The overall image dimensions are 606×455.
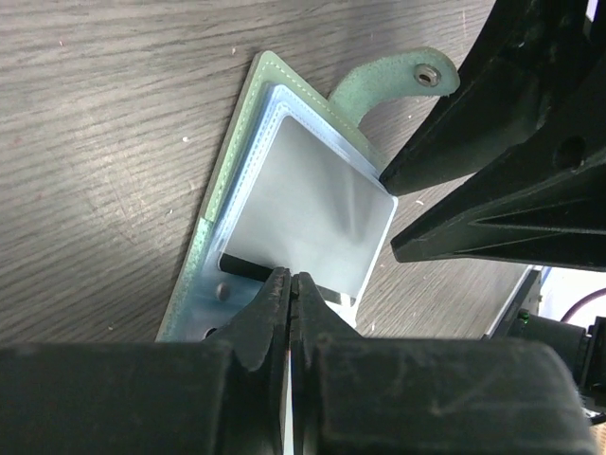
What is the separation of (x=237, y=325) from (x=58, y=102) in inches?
2.55

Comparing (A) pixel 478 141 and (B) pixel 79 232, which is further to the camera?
(A) pixel 478 141

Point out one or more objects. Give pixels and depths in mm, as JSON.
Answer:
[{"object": "grey card", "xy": [319, 209], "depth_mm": 160}]

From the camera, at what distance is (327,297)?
0.171 m

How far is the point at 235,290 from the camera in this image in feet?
0.441

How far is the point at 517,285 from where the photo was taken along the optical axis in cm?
45.6

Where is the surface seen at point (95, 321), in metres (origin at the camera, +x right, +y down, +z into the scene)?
(-0.054, 0.025, 0.105)

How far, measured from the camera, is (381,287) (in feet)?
0.718

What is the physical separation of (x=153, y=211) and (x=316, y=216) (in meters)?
0.066

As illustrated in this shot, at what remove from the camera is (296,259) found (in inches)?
6.08

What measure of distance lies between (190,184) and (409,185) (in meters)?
0.103

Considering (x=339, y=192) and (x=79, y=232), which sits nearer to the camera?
(x=79, y=232)

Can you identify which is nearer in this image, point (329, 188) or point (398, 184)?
point (329, 188)

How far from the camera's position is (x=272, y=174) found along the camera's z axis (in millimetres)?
139

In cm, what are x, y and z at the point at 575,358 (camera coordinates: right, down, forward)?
(25.2, 12.1, 37.9)

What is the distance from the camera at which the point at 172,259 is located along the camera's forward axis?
0.394 ft

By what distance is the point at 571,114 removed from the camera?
106mm

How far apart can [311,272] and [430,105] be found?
0.424 feet
